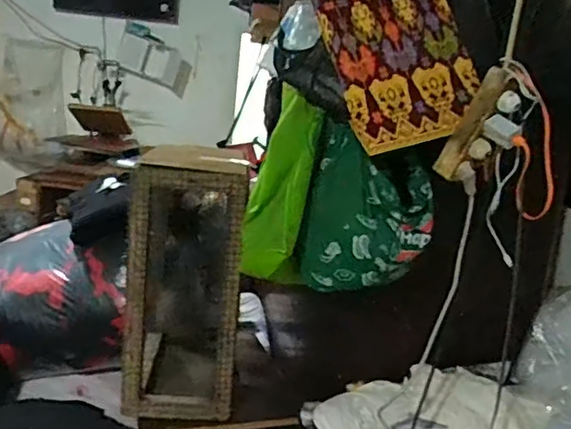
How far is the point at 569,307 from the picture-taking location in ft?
4.58

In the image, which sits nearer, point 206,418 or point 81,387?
point 206,418

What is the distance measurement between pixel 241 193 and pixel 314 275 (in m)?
0.23

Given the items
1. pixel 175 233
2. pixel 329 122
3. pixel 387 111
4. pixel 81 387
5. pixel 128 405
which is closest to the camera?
pixel 387 111

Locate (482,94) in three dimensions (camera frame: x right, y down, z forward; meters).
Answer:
(0.335, -0.204, 0.983)

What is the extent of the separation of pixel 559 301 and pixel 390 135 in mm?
700

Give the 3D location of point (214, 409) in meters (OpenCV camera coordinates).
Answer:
(-0.159, 0.436, 1.310)

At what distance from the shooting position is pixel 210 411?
1.31m

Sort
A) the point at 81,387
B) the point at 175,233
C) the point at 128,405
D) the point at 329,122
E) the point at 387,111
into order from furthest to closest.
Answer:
the point at 81,387 → the point at 175,233 → the point at 128,405 → the point at 329,122 → the point at 387,111

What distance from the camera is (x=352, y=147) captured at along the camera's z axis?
113.2 cm

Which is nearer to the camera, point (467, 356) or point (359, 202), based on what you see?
point (359, 202)

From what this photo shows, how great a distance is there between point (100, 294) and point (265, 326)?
1.847 feet

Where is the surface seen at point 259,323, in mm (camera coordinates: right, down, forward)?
(-89, 374, 1997)

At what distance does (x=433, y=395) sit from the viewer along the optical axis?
132.8 centimetres

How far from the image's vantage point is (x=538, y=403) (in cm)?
134.7

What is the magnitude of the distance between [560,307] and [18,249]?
5.225 ft

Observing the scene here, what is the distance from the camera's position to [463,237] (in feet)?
3.61

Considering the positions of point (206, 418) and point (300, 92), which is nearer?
point (300, 92)

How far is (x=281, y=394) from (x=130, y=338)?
555 millimetres

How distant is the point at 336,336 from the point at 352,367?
3.48 inches

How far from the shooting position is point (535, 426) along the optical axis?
127.6 cm

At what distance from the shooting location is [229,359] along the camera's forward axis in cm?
127.0

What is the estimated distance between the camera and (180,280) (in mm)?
1565
